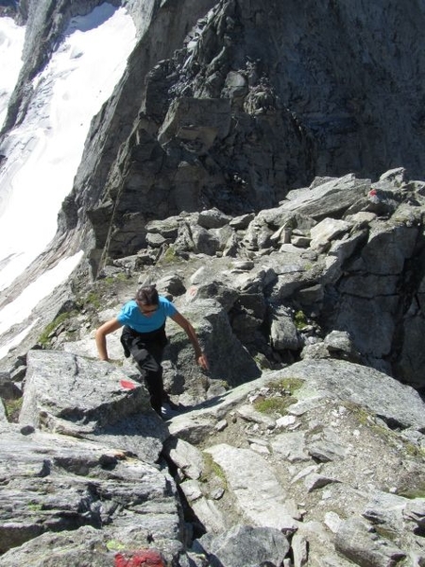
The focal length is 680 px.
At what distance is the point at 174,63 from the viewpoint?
53688 millimetres

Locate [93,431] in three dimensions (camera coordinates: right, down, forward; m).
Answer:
(-1.29, 1.59, 7.36)

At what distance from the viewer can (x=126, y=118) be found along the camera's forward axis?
204 feet

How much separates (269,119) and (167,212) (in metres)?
15.0

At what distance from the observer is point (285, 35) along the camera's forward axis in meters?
57.6

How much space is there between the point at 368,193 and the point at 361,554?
15619mm

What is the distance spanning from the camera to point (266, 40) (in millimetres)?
55938

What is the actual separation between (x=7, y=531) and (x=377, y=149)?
5444 centimetres

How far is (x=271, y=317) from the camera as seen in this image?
47.7ft

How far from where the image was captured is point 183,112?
40.3m

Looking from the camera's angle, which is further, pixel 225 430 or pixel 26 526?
pixel 225 430

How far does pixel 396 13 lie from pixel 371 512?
65913 mm

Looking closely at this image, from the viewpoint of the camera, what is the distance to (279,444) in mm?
8266

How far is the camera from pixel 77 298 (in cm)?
1677

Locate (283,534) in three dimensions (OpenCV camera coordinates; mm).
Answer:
(684, 2406, 6566)

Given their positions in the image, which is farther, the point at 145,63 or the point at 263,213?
the point at 145,63

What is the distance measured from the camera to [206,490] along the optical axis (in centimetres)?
755

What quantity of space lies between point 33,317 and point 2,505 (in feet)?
122

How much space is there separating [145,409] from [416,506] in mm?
3296

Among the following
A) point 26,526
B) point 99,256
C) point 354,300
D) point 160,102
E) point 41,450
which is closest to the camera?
point 26,526

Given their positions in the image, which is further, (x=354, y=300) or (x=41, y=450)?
(x=354, y=300)

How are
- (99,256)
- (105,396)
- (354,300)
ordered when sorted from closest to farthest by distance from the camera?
(105,396) → (354,300) → (99,256)

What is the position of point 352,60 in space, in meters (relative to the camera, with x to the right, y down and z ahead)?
(12.24, -19.50, 59.75)
